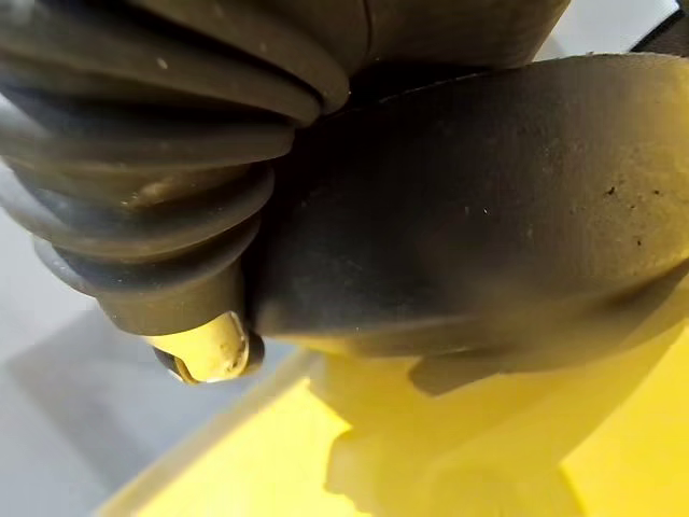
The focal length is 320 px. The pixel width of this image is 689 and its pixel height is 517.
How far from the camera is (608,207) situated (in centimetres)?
7.0

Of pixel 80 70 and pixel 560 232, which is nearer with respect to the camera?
pixel 80 70

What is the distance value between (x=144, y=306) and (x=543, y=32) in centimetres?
9.5

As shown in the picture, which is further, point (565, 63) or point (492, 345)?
point (492, 345)

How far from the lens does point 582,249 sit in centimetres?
7.0

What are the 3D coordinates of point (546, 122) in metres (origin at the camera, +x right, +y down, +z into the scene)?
(0.042, -0.030, 0.064)

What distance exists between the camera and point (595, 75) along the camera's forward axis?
0.064 meters

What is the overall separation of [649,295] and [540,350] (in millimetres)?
35

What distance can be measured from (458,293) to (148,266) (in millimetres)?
64

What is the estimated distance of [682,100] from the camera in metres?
0.066

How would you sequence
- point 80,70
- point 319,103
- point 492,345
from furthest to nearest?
point 492,345
point 319,103
point 80,70

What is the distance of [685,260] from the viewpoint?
7.2cm

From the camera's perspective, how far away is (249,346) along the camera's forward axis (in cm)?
8.2

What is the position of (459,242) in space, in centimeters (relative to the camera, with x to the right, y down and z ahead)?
(2.7, -0.6, 7.0)

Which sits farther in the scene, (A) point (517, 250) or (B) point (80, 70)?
(A) point (517, 250)

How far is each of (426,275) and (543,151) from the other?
34 mm

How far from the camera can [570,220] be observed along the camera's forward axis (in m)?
0.070

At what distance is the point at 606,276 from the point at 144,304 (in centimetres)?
9.6

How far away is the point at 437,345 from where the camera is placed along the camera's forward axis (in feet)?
0.276

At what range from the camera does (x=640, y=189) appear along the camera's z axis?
2.73 inches

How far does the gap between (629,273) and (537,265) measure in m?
0.020

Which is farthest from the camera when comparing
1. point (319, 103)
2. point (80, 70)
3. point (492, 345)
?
point (492, 345)

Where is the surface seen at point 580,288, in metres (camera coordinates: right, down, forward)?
(0.054, 0.004, 0.072)
